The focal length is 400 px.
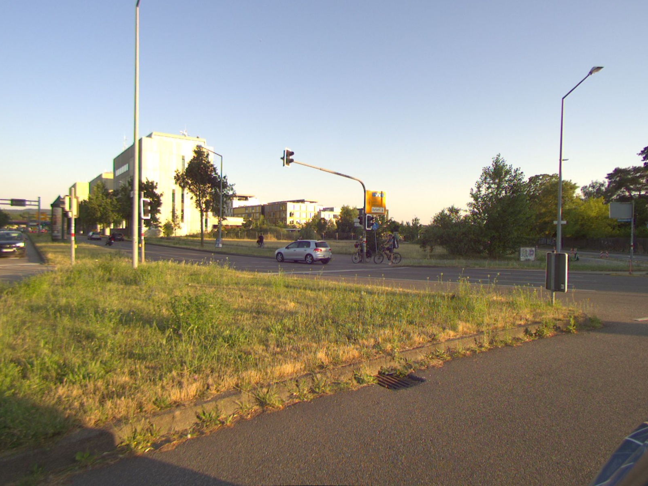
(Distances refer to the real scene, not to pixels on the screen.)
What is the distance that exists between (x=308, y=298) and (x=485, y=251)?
28544 millimetres

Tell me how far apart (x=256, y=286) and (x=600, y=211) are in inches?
3028

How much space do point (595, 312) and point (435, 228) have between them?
23434mm

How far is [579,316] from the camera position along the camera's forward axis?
7.30m

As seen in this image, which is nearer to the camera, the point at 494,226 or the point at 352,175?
the point at 352,175

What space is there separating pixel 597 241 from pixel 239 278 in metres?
71.8

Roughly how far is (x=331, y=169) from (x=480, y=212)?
13892 mm

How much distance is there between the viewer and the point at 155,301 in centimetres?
752

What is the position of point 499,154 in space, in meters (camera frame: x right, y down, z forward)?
(13.46, -6.52, 31.01)

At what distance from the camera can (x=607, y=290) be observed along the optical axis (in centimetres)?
1231

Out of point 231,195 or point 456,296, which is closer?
point 456,296

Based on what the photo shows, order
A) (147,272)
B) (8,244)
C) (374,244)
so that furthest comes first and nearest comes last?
(374,244) → (8,244) → (147,272)

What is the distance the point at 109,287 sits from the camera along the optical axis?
8881 millimetres

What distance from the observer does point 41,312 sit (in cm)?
637

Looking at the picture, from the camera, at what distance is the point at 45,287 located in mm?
9029

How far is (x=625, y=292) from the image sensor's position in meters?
12.1

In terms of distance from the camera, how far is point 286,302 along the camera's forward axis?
778 centimetres

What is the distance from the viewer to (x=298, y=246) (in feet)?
85.7

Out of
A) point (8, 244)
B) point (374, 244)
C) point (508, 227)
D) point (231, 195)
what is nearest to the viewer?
point (8, 244)

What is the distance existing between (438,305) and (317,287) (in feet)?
10.4

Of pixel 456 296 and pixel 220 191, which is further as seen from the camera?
pixel 220 191

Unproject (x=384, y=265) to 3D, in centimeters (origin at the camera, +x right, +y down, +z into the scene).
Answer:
(355, 129, 2360)

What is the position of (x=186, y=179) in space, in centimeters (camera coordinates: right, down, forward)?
(-1549, -689, 4474)
